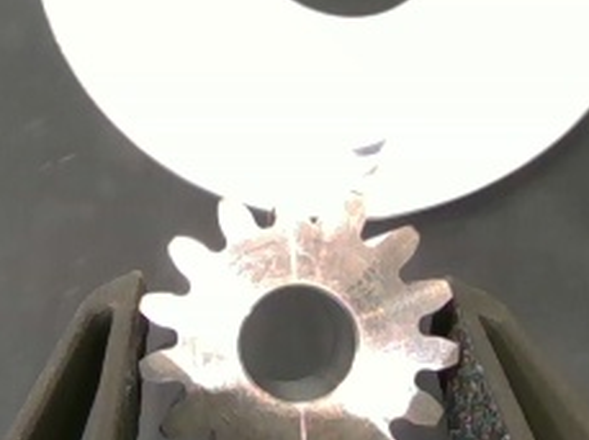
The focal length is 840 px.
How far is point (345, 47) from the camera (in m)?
0.185
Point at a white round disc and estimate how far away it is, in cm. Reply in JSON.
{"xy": [250, 86], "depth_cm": 18.7}
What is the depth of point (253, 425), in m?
0.107
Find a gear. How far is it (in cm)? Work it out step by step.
Pixel: (289, 420)
Opposite edges: (147, 355), (452, 343)
Span in the image = √((452 − 147)² + (355 − 343)²) = 305 px
Physical span ≈ 3.9 cm
Depth = focal length × physical span / span in the image = 840 × 3.9 / 305 = 10.7 cm
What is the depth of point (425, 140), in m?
0.185
